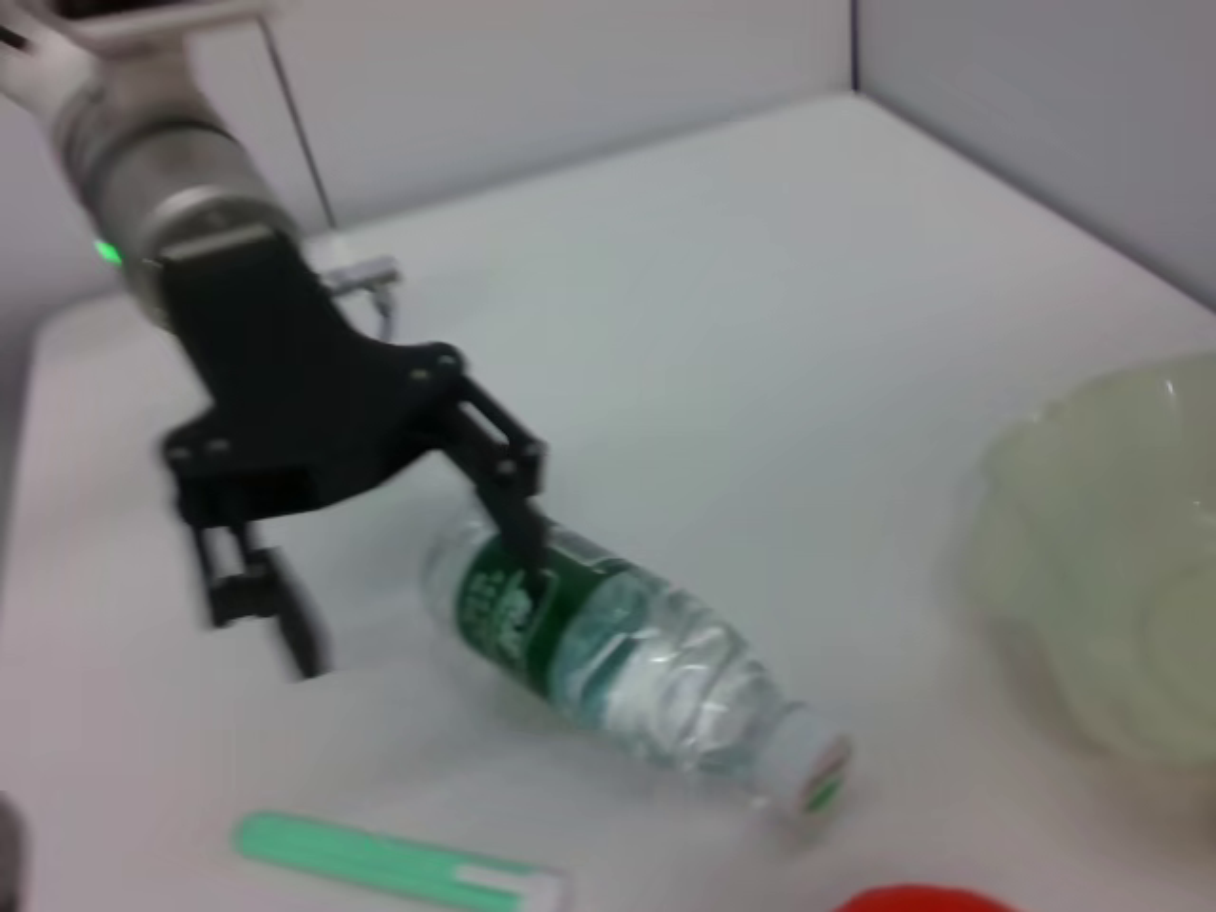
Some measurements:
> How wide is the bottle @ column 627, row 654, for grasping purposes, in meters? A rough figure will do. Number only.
0.06
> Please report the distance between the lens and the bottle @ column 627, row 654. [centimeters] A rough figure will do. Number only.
39
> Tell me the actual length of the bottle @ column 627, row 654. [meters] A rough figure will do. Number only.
0.18
